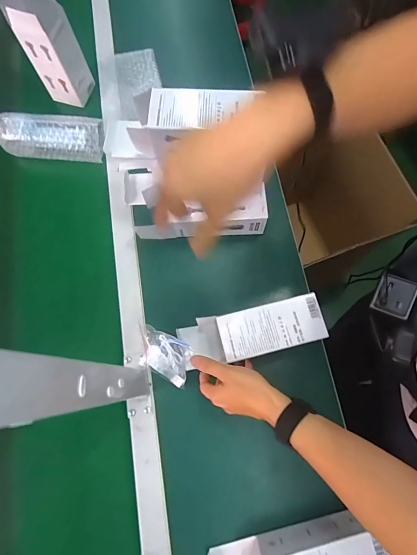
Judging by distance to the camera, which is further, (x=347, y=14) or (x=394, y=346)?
(x=347, y=14)

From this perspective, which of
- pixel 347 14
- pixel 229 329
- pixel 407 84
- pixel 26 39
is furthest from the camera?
pixel 347 14

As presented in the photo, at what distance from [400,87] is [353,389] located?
1.873 ft

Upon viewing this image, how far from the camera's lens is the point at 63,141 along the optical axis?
636 millimetres

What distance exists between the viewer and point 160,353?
0.566 m

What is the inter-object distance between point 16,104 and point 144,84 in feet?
0.980

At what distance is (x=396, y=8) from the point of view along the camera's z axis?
72.1 cm

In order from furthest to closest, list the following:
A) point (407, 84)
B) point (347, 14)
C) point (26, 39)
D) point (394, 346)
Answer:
point (347, 14) → point (26, 39) → point (394, 346) → point (407, 84)

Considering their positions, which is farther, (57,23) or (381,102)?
(57,23)

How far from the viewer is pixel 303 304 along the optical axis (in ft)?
1.708

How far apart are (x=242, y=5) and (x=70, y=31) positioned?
4.825 feet

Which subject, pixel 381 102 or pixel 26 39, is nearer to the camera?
pixel 381 102

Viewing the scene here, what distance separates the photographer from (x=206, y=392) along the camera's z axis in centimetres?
50.7

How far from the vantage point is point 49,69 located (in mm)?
635

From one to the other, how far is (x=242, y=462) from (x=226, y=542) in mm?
106

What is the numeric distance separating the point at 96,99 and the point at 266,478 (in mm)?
803

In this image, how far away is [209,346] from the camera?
22.45 inches

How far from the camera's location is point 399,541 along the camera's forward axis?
0.999 ft

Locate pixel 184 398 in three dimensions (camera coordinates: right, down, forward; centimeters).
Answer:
(-3.8, 19.8, 55.2)

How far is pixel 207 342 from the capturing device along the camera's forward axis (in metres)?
0.573

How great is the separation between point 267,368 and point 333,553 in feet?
0.844

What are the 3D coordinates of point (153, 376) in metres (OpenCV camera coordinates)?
(-0.091, 0.165, 0.562)

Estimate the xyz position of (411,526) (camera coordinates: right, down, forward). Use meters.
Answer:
(0.188, 0.230, 0.304)
